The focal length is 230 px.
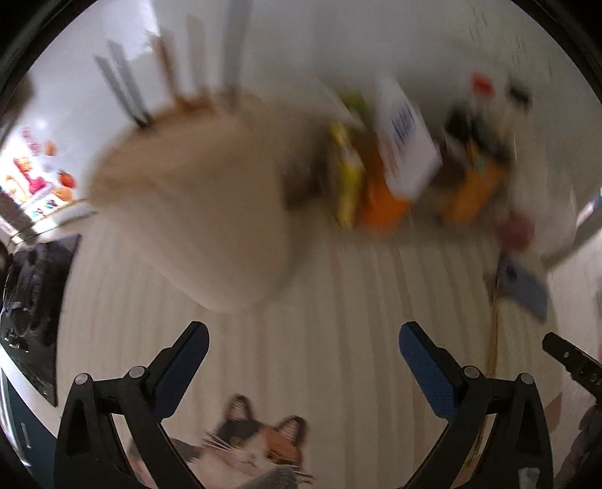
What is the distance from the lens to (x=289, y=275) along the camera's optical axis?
292mm

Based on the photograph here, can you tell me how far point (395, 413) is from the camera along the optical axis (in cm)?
20.9

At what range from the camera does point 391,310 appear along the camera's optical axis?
269 mm

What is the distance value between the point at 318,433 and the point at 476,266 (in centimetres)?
32.9

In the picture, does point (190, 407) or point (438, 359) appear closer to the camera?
point (438, 359)

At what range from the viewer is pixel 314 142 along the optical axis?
295 mm

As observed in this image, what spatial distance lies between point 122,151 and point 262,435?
0.993ft

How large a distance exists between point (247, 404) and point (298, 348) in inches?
3.59

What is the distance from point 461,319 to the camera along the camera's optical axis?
260mm

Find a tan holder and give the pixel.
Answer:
[195,203]

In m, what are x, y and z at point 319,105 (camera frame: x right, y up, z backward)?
(0.021, 0.189, -0.250)

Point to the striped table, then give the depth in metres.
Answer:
(339,301), 0.276 metres

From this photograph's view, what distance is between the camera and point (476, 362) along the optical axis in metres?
0.235

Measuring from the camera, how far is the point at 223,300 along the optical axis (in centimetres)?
24.2

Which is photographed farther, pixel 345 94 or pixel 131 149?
pixel 345 94

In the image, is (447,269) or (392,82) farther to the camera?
(447,269)

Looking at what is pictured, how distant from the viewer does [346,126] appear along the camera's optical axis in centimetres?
21.4

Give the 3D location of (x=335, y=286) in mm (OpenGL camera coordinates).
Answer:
(40, -40, -285)

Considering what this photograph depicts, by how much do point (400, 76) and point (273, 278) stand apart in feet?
1.005
